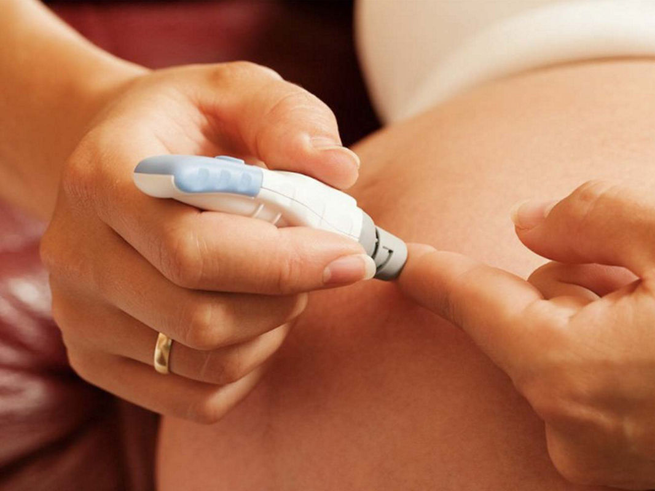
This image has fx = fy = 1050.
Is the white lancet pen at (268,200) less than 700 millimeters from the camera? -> Yes.
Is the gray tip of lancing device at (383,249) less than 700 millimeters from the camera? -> Yes.
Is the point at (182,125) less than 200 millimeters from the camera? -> No.
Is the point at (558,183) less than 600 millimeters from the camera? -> Yes.
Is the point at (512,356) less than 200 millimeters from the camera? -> No.
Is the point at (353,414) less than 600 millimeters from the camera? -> Yes.
